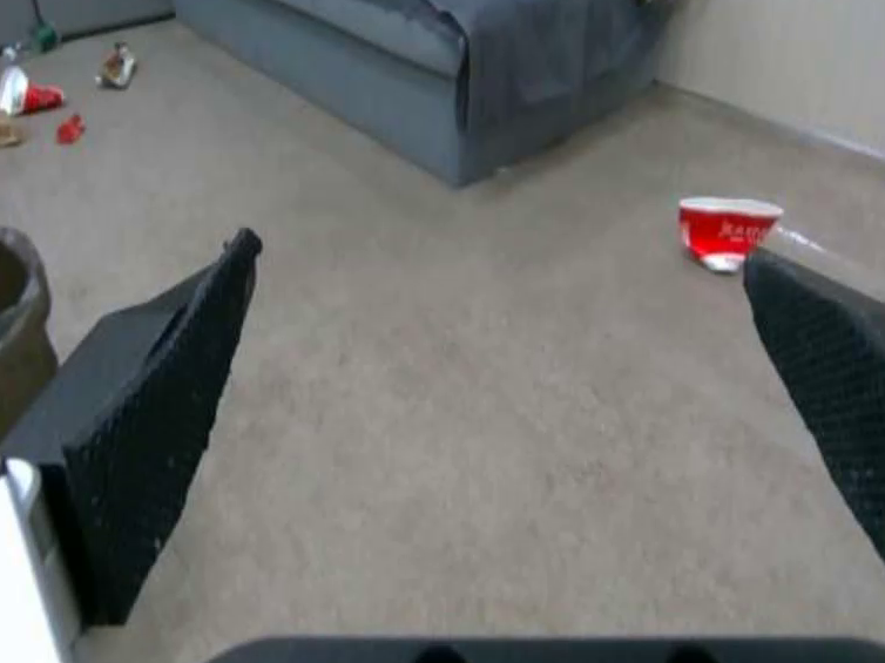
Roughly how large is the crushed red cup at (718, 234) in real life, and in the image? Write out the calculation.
Real size ≈ 12.6 cm
Edge pixels: (681, 232), (763, 238)
Size in pixels = √((763 − 681)² + (238 − 232)²) = 82 px
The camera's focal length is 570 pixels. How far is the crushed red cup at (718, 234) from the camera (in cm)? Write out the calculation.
Distance = focal length × real size / size in pixels = 570 × 12.6 / 82 = 87.6 cm
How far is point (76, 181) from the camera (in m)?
1.12
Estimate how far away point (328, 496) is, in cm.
62.1
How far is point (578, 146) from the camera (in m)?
1.26
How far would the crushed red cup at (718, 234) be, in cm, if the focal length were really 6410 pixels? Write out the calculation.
Distance = focal length × real size / size in pixels = 6410 × 12.6 / 82 = 985.0 cm
